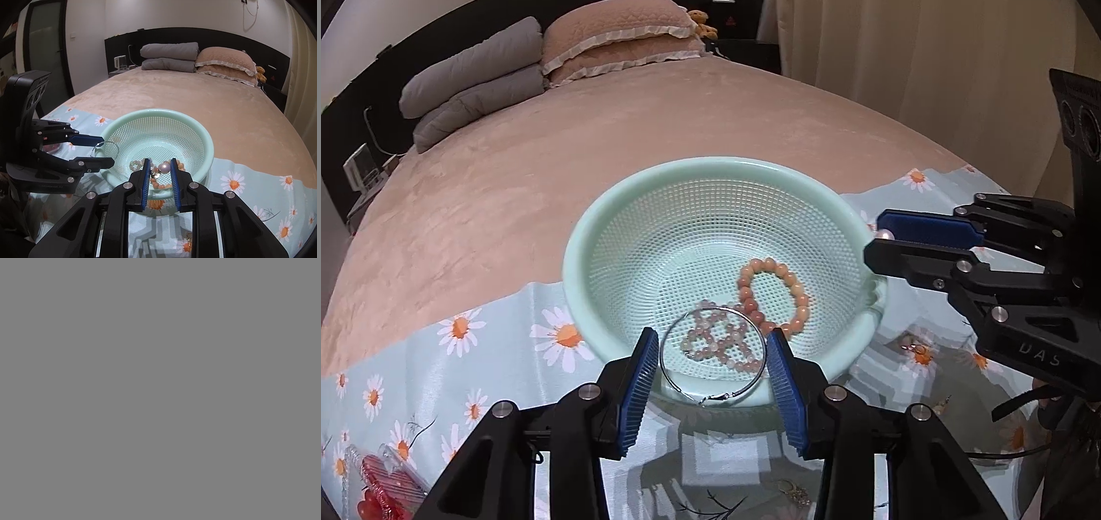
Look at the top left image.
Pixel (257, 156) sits 25 cm from the camera.
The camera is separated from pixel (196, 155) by 24 cm.
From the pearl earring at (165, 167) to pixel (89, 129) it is 34 cm.
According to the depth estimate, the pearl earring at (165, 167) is 12 cm from the camera.
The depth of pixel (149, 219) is 17 cm.
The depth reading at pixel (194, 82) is 77 cm.
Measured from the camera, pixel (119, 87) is 74 cm away.
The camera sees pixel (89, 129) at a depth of 36 cm.
